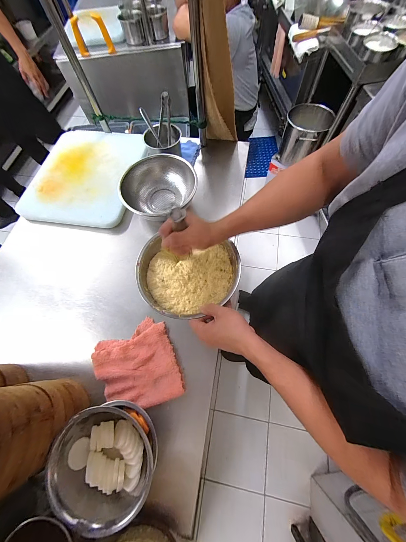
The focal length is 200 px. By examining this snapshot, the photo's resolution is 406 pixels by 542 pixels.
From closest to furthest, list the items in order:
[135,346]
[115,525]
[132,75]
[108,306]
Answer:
[115,525]
[135,346]
[108,306]
[132,75]

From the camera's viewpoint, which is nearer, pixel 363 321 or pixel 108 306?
pixel 363 321

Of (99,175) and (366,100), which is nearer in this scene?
(99,175)

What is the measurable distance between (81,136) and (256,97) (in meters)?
1.20

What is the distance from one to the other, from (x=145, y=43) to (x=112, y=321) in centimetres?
139.2

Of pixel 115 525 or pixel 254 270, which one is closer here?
pixel 115 525

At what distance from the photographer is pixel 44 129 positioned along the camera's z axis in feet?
4.80

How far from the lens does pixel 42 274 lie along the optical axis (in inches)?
23.61

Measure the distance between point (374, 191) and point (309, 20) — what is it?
152.5 cm

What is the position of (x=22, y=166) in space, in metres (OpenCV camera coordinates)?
(-1.403, -0.815, 1.583)

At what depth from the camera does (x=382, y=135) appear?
21.9 cm

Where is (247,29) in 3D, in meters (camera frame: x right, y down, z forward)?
(0.228, -1.232, 1.040)

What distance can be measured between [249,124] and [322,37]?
0.53 metres

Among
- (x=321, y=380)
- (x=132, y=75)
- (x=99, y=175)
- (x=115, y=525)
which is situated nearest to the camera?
(x=321, y=380)

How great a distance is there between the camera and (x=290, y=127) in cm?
119.8

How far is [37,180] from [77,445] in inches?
29.67

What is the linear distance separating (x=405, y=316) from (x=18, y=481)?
1.693 feet

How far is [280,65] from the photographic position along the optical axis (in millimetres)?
1268

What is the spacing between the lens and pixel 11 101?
126.1 centimetres

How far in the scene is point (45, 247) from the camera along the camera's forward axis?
640mm

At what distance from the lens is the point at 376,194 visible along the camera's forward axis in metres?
0.19

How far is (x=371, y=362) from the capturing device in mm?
193

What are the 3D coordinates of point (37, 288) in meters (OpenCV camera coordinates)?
(-0.475, 0.051, 0.584)
